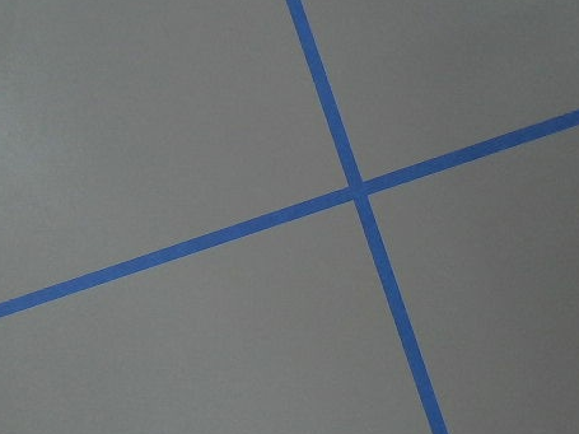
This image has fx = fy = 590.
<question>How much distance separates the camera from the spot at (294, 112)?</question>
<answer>~41.9 centimetres.</answer>
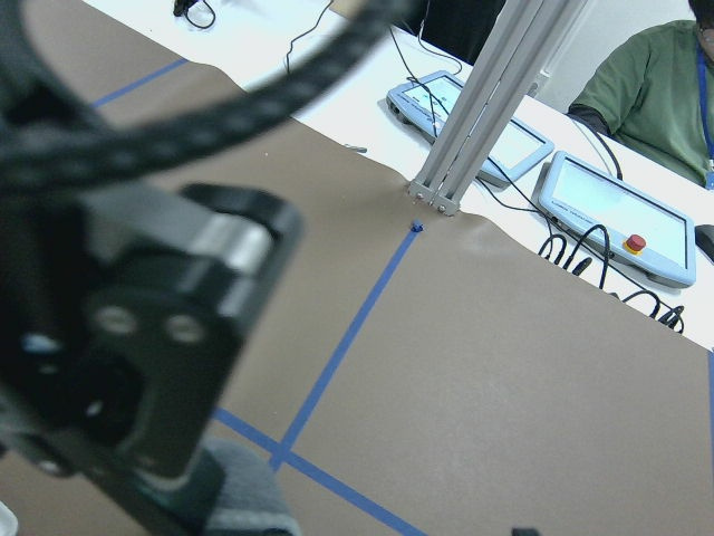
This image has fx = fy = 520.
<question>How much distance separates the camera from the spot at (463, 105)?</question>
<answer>~56.4 centimetres.</answer>
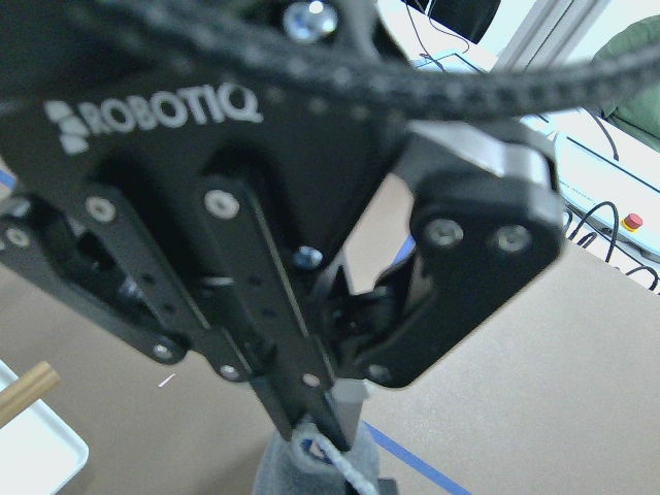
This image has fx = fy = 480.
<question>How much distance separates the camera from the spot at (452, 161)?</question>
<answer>~7.5 centimetres.</answer>
